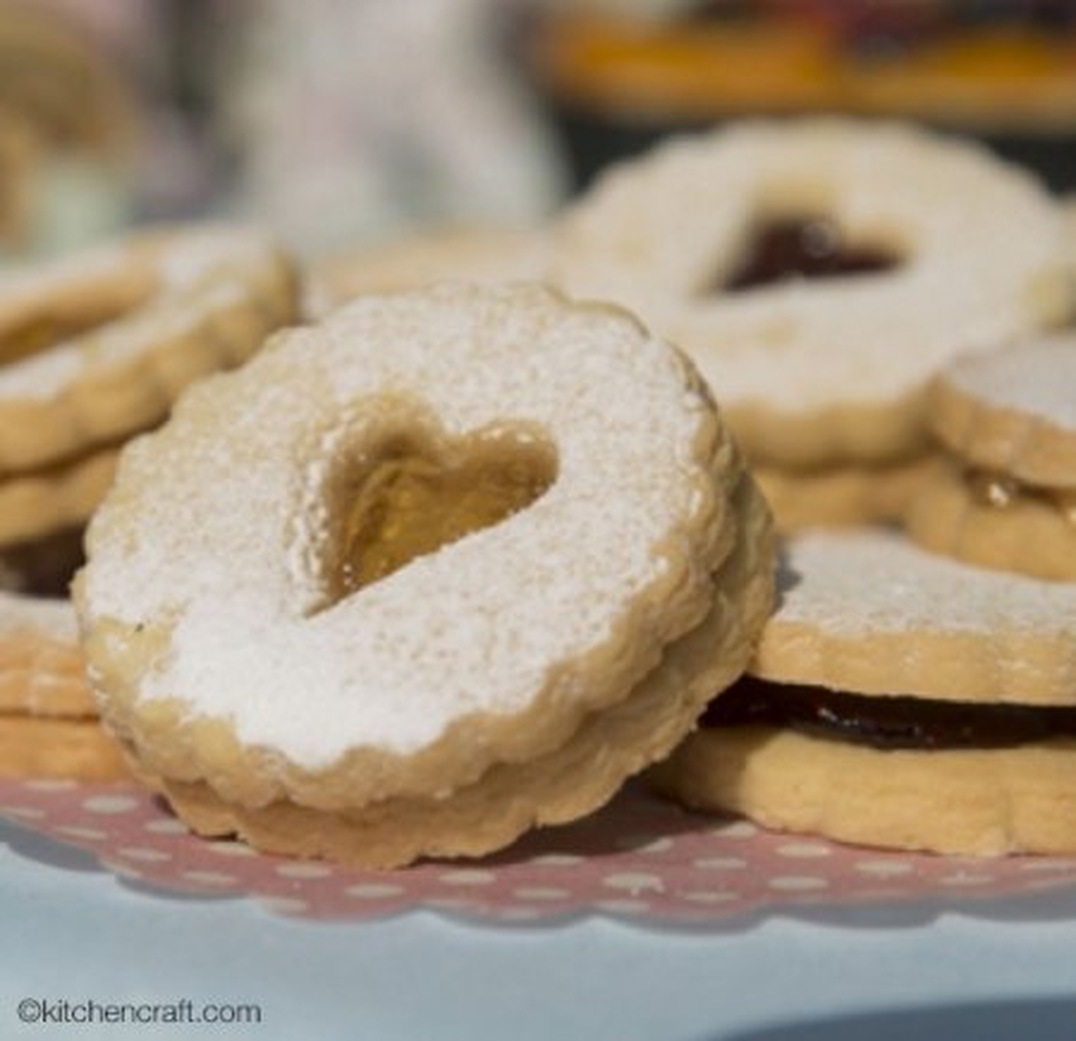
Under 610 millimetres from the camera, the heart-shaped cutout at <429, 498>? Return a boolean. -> True
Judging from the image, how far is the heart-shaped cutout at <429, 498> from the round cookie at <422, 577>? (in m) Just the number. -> 0.024
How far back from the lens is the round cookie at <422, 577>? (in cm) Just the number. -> 33.5
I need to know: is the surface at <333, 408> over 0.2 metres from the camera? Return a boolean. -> True
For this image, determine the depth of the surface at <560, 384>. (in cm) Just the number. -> 35.2
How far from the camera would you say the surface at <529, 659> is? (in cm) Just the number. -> 32.6
